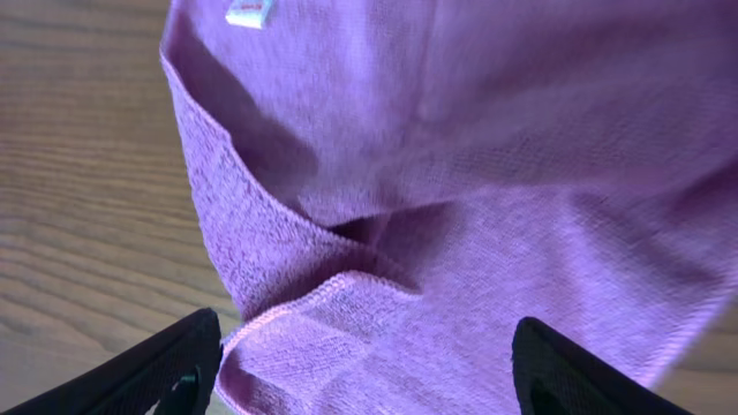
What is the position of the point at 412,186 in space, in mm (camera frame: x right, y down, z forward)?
(19, -8, 155)

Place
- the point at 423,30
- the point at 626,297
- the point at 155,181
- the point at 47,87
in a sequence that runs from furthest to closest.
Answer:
the point at 47,87 → the point at 155,181 → the point at 423,30 → the point at 626,297

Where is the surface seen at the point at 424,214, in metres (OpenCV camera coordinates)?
(0.027, 0.004, 0.174)

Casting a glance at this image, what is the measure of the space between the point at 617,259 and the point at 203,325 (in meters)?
0.154

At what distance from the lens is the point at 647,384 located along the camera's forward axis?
151mm

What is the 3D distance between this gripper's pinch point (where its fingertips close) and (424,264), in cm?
8.6

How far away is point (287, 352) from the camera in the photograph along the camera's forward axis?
177mm

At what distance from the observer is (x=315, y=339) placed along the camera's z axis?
0.569ft

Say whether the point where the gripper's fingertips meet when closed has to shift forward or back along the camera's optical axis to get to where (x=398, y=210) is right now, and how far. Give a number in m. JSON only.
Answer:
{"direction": "forward", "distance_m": 0.065}

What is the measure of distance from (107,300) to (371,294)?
0.190m

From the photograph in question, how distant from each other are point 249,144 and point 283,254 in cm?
7.1

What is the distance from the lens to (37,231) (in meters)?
0.255

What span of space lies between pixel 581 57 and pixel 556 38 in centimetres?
1.3

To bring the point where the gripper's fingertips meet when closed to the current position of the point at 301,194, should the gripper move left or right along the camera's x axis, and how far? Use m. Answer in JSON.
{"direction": "left", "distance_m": 0.028}

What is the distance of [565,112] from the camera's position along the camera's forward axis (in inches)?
5.97

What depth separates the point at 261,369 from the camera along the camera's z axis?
0.602 feet

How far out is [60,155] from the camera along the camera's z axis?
0.245 m

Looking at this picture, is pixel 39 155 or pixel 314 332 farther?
pixel 39 155

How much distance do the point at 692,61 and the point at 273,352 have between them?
8.41 inches

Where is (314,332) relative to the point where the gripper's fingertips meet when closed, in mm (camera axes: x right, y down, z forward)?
(-23, 23, 76)

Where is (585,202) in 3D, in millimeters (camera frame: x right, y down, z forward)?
(90, -1, 153)

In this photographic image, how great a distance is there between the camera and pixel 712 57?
0.462 ft

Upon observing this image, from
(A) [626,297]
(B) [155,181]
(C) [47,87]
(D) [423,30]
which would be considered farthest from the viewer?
(C) [47,87]

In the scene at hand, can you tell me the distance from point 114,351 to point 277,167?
170 millimetres

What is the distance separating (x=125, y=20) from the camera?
0.225 m
